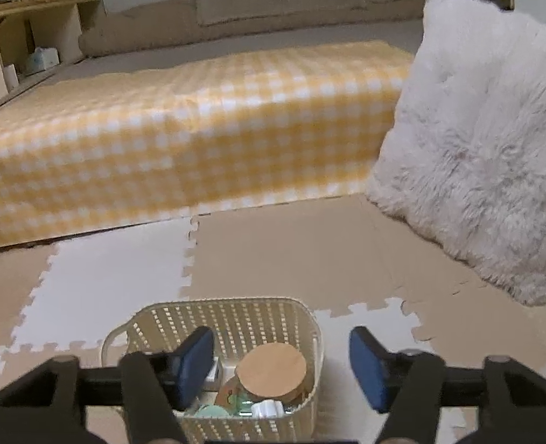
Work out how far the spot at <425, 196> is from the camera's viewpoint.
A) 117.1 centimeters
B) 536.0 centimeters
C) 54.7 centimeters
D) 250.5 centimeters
C
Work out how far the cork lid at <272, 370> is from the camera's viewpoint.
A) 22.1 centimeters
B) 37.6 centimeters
B
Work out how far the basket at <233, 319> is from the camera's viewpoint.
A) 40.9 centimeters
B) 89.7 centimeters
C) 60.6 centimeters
A
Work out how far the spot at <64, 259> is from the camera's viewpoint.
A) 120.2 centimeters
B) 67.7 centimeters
B
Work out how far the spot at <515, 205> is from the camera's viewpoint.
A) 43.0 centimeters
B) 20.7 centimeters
A
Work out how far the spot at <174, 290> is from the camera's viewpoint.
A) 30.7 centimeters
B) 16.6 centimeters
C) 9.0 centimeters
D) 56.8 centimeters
D
